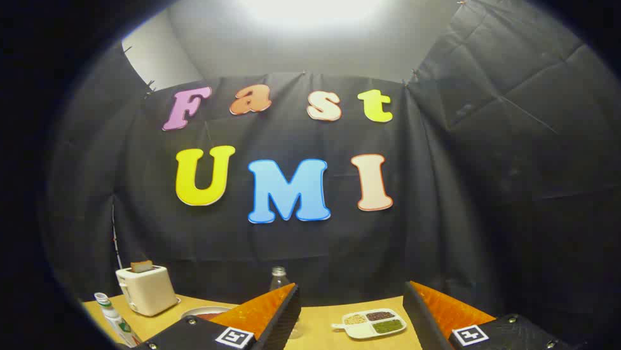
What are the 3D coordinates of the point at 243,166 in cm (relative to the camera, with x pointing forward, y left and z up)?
(74.3, 24.9, 4.2)

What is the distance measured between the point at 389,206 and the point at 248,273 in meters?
0.581

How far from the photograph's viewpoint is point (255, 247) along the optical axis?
26.13 inches

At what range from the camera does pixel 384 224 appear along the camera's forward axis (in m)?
0.679

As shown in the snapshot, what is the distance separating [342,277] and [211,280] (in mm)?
501

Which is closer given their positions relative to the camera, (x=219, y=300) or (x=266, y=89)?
(x=219, y=300)

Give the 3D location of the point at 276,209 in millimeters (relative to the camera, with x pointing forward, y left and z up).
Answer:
(700, 120, -129)

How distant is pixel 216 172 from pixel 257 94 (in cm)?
40.8

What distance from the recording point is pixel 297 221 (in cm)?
68.5

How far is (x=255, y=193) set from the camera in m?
0.714

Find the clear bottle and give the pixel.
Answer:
(280,280)

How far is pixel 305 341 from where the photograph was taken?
303 millimetres

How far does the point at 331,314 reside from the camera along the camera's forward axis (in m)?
0.422

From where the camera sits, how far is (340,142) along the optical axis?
76.5cm

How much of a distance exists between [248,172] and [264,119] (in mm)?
246

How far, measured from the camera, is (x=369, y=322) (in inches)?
13.63

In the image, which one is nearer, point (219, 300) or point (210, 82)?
point (219, 300)
